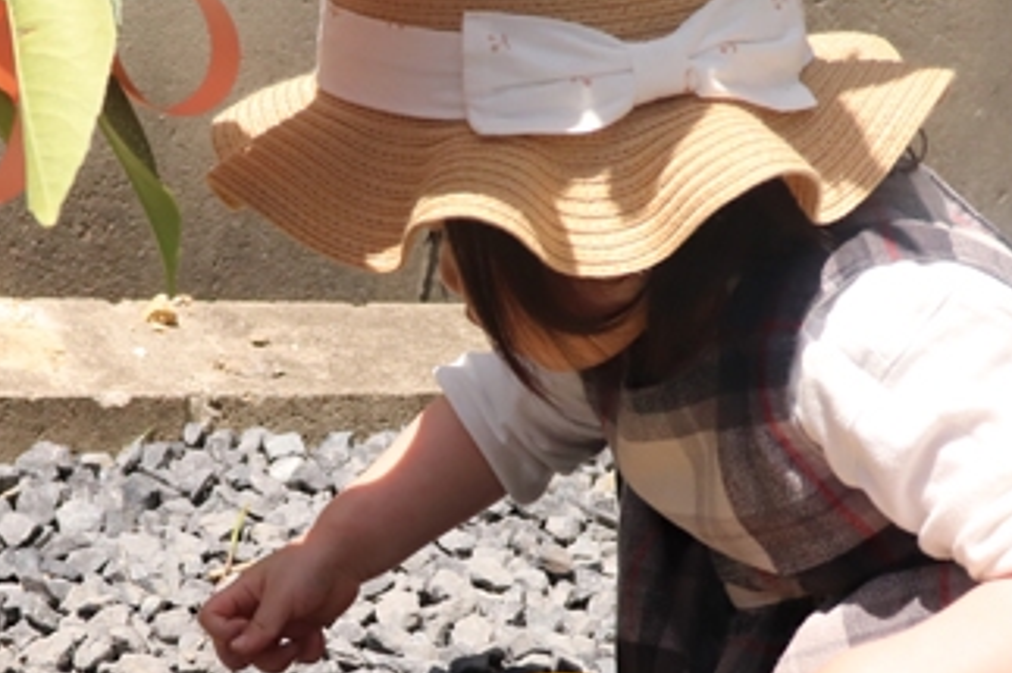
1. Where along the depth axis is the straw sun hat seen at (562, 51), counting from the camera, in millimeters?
About 1042 mm.
